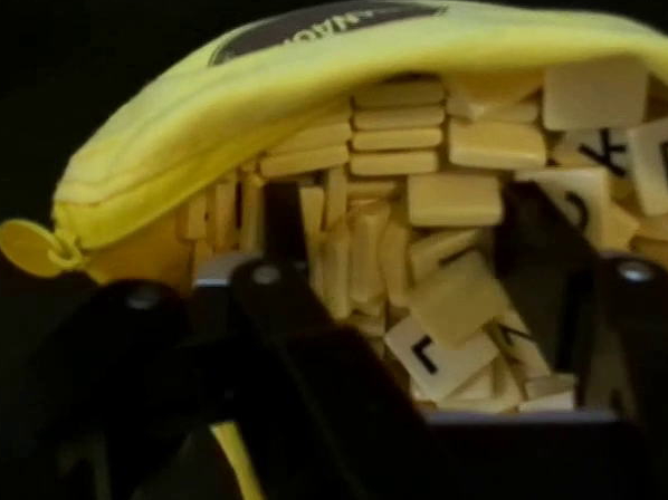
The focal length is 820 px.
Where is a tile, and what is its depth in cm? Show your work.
Pixel: (595, 92)
Edges: (543, 97), (646, 90)
Size in pixels = sqrt((646 - 543)^2 + (97 - 90)^2) = 103 px
Physical size: about 1.8 cm
Depth = focal length * physical size / size in pixels = 820 * 1.8 / 103 = 14.3 cm
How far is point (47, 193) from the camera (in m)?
0.22
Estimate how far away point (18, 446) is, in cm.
8.8
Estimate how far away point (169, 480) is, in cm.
25.1
